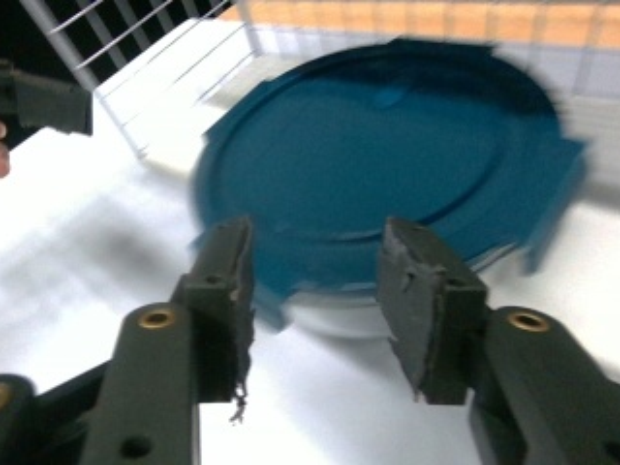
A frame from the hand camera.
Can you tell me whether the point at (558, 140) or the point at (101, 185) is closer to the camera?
the point at (558, 140)
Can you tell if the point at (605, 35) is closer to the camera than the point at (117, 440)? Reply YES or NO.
NO
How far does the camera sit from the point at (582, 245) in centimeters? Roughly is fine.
20 centimeters
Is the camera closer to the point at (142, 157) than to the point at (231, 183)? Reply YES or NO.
NO
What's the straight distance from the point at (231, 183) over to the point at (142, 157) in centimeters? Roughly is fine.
17 centimeters
